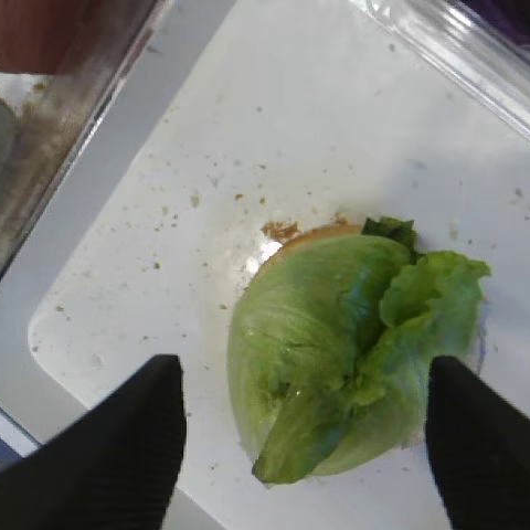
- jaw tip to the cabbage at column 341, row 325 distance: 5.4 centimetres.
